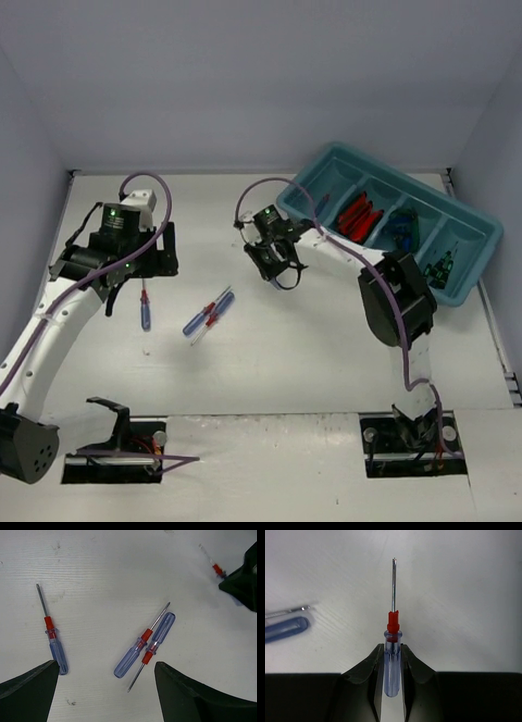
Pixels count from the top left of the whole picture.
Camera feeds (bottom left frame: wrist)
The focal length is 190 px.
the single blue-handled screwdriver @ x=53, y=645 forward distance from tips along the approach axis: 11.8 cm
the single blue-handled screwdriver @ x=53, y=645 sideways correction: left: 9.4 cm
